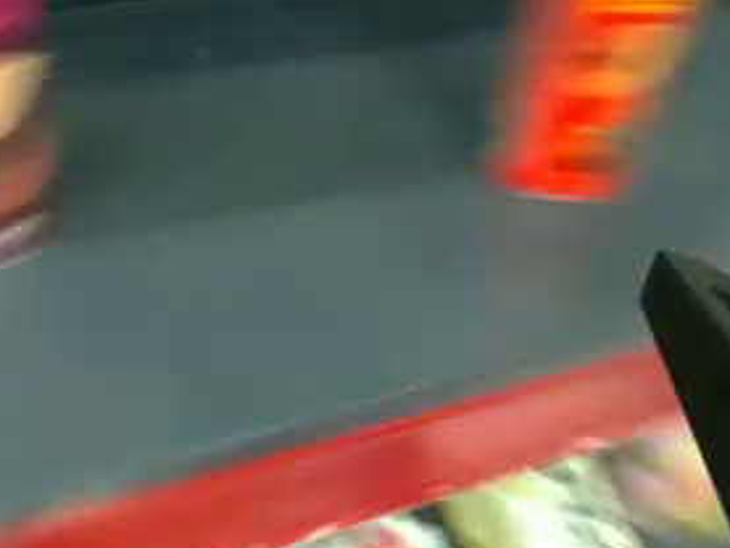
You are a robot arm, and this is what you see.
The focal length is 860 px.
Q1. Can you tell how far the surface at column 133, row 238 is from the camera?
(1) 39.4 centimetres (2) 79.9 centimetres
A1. 1

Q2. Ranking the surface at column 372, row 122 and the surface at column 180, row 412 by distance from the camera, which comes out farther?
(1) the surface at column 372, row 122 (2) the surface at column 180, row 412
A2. 1

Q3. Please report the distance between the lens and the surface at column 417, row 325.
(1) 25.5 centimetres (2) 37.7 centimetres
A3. 2

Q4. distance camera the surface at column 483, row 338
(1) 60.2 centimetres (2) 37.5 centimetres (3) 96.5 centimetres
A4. 2

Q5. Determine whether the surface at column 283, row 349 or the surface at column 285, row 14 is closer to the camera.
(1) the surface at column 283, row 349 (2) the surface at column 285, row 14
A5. 1

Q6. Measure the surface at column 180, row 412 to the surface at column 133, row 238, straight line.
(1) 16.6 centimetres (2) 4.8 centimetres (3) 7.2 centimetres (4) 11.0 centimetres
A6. 4

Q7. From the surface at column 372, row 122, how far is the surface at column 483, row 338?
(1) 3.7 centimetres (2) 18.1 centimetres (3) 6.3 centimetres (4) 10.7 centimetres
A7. 2

